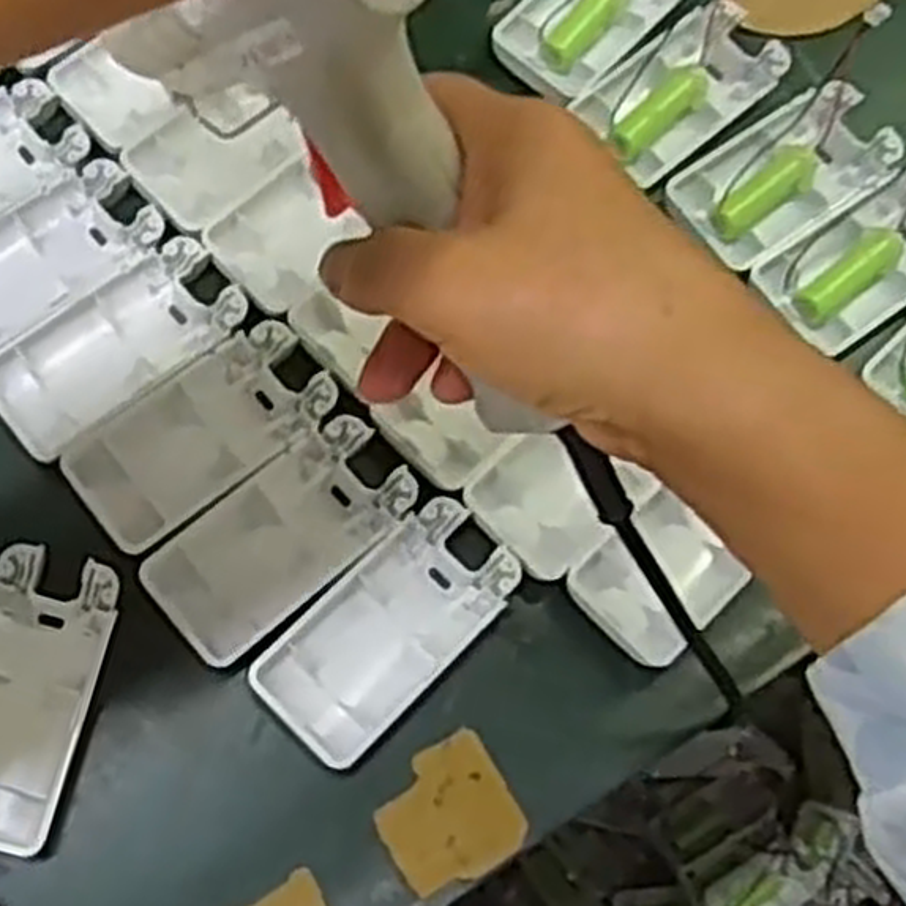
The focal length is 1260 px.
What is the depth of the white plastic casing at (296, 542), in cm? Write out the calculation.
Edges: (188, 644), (405, 467)
Real size ≈ 9.8 cm
Size in the image = √((405 - 188)² + (644 - 467)²) = 280 px
Distance = focal length · real size / size in the image = 1260 · 9.8 / 280 = 44.1 cm
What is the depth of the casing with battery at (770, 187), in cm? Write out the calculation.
Edges: (674, 218), (862, 93)
Real size ≈ 8.8 cm
Size in the image = √((862 - 674)² + (218 - 93)²) = 226 px
Distance = focal length · real size / size in the image = 1260 · 8.8 / 226 = 49.1 cm
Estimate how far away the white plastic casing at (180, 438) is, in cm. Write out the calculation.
Edges: (79, 498), (297, 339)
Real size ≈ 9.7 cm
Size in the image = √((297 - 79)² + (498 - 339)²) = 270 px
Distance = focal length · real size / size in the image = 1260 · 9.7 / 270 = 45.3 cm
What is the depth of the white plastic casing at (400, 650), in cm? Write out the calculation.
Edges: (506, 548), (305, 748)
Real size ≈ 9.7 cm
Size in the image = √((506 - 305)² + (748 - 548)²) = 284 px
Distance = focal length · real size / size in the image = 1260 · 9.7 / 284 = 43.0 cm
